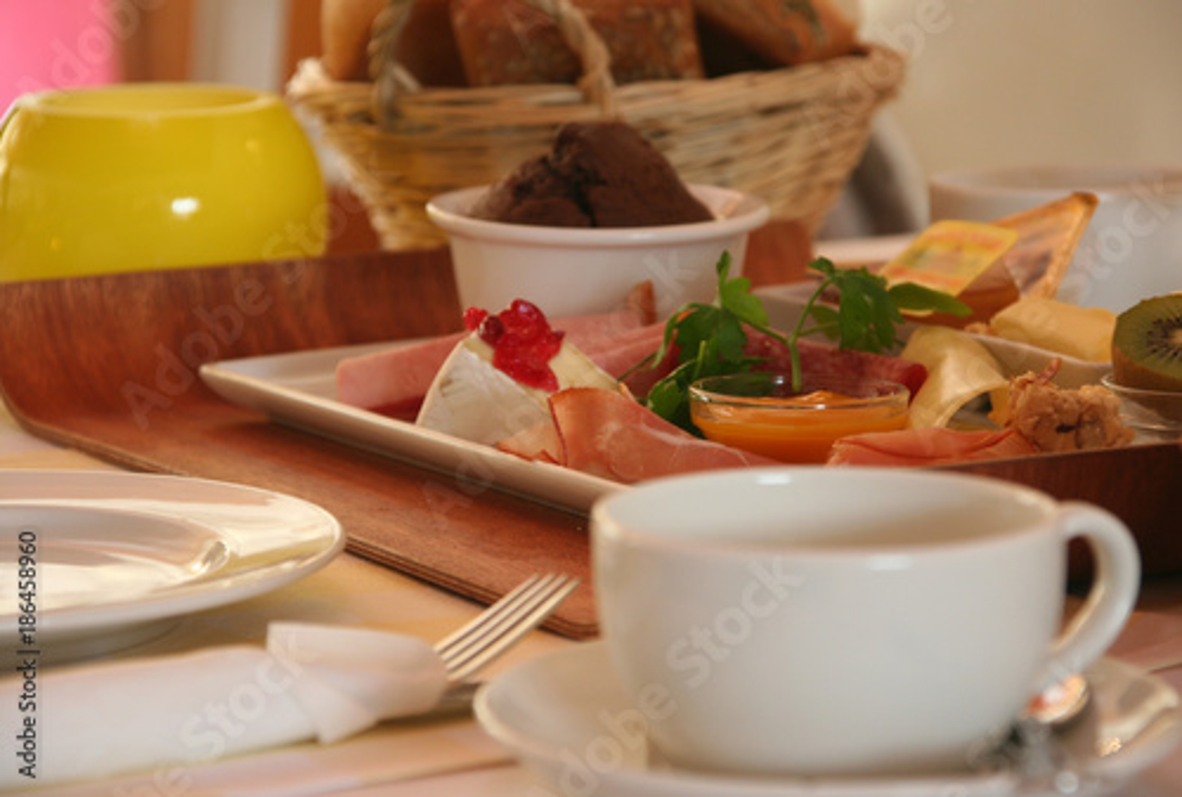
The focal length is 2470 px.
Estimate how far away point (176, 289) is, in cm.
88.1
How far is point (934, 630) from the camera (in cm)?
48.3
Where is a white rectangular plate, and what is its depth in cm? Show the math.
Location: (381, 433)
Edge pixels: (211, 363), (594, 500)
Span in pixels = √((594 - 211)² + (500 - 363)²) = 407 px
Real span ≈ 12.7 cm
Distance = focal length · real span / span in pixels = 2470 · 12.7 / 407 = 77.1 cm
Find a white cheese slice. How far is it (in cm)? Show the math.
Location: (497, 393)
Edge pixels: (419, 412), (608, 374)
Span in pixels = √((608 - 419)² + (412 - 374)²) = 193 px
Real span ≈ 5.8 cm
Distance = focal length · real span / span in pixels = 2470 · 5.8 / 193 = 74.2 cm
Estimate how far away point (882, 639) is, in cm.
48.2
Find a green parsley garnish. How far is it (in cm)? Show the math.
Location: (745, 310)
Edge pixels: (641, 365), (953, 296)
Span in pixels = √((953 - 641)² + (365 - 296)²) = 320 px
Real span ≈ 9.7 cm
Distance = focal length · real span / span in pixels = 2470 · 9.7 / 320 = 74.9 cm
